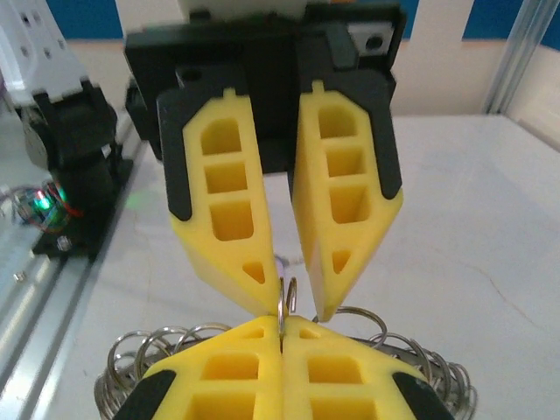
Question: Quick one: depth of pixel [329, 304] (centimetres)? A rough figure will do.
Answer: 9 centimetres

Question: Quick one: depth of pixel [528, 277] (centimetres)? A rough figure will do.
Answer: 37 centimetres

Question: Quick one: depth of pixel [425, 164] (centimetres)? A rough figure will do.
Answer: 54 centimetres

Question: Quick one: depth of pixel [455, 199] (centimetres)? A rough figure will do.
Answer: 47 centimetres

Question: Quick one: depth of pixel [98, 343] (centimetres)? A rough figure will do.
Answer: 30 centimetres

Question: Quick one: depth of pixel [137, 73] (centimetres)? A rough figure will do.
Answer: 11 centimetres

